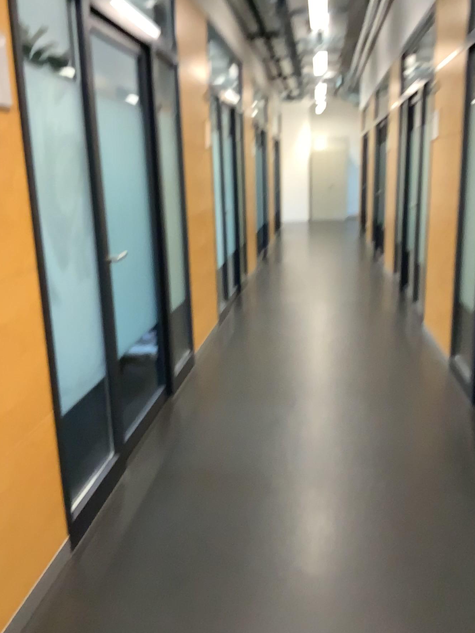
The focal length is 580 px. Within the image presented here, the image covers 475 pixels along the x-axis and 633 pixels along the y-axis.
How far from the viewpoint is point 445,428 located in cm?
309

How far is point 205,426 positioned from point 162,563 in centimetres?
114

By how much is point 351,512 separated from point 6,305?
1.56 meters

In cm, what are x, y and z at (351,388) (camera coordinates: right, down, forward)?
(72, 46, 367)

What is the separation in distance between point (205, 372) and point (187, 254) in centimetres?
85

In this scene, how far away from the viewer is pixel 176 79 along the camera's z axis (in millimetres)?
3824

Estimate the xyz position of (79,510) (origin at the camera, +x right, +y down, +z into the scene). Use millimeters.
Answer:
(-622, 762, 2292)

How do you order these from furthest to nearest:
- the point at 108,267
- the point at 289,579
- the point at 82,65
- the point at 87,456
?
the point at 87,456
the point at 108,267
the point at 82,65
the point at 289,579

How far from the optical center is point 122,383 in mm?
3884

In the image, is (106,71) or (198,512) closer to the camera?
(198,512)

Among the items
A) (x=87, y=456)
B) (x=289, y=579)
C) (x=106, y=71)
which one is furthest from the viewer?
(x=106, y=71)

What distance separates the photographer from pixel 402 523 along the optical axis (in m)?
2.30

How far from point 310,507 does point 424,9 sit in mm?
4074

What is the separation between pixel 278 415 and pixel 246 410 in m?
0.20

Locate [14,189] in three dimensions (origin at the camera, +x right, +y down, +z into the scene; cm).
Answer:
(-68, -39, 177)

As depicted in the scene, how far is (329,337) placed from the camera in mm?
4757

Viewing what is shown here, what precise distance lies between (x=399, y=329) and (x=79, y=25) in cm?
351

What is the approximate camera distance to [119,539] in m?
2.25

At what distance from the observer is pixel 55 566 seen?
2065mm

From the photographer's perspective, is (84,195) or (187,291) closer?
(84,195)

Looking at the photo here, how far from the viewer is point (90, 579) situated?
6.68ft

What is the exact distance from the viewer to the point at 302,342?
15.3 feet

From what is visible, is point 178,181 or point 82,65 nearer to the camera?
point 82,65
